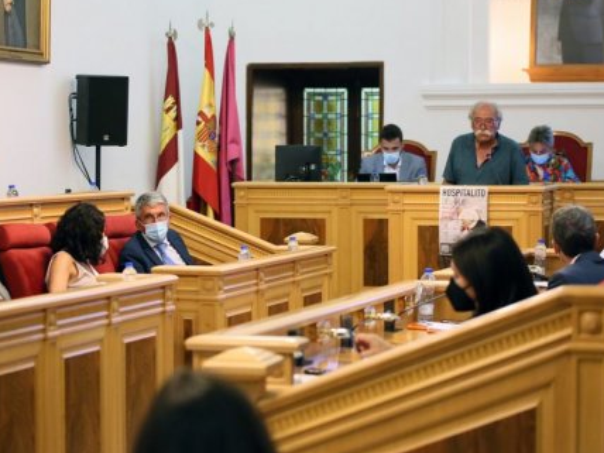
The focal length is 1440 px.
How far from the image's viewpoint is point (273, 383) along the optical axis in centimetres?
352

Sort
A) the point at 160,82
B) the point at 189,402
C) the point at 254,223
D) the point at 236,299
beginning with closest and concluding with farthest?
the point at 189,402
the point at 236,299
the point at 254,223
the point at 160,82

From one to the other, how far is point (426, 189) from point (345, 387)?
5.81 m

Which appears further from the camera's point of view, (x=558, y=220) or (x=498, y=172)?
(x=498, y=172)

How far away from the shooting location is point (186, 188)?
46.7ft

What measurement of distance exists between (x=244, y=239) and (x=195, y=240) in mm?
371

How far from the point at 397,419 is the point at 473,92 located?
1089 cm

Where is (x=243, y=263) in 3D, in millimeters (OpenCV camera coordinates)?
(-304, 190, 7483)

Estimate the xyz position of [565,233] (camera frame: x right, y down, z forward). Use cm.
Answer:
(110, 3, 606)

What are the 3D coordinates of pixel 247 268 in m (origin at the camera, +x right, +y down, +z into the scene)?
(-0.28, 0.22, 7.47)

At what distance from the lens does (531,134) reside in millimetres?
11844

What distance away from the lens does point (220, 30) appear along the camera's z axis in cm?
1461

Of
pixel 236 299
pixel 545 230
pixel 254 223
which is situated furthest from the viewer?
pixel 254 223

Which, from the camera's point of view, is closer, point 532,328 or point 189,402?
point 189,402

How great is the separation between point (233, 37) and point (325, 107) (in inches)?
57.0

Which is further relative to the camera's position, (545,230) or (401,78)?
(401,78)

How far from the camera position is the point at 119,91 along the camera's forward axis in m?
11.8

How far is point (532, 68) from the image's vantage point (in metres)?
14.4

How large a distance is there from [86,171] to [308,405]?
29.2ft

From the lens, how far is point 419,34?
1427 centimetres

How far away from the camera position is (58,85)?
1168cm

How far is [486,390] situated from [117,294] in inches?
108

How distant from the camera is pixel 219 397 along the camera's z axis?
166cm
